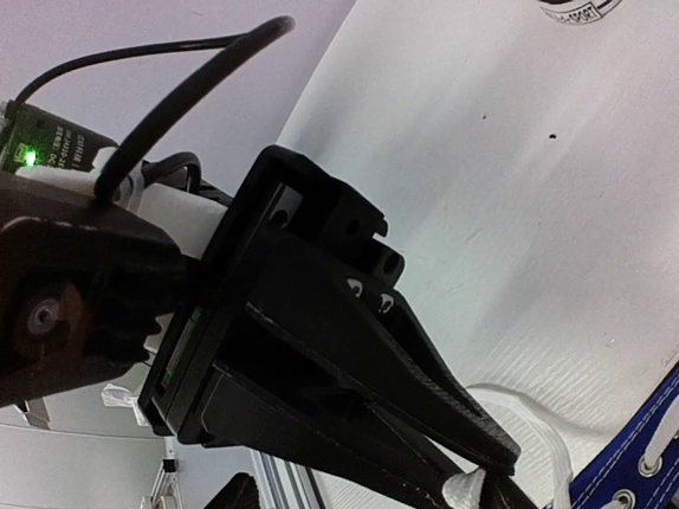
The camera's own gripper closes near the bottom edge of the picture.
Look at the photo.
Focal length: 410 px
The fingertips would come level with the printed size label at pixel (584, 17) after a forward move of 187 millimeters.
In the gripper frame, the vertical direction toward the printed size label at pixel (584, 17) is up.
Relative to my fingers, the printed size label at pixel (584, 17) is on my right.
